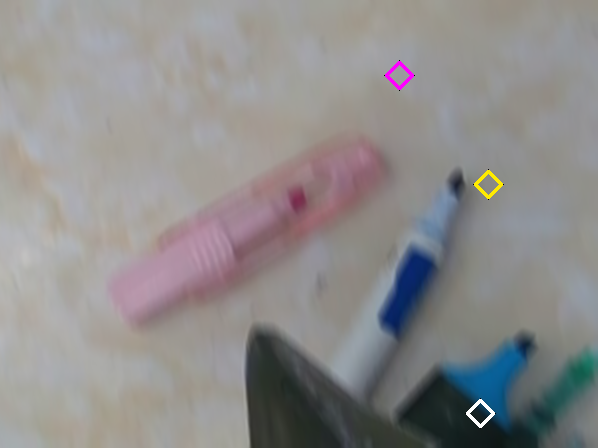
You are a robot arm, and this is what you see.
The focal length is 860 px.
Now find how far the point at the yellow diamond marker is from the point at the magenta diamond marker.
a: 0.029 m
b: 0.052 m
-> b
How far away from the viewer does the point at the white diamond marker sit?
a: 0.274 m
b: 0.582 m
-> a
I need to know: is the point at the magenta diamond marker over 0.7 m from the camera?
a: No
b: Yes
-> a
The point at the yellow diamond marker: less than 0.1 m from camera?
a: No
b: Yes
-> a
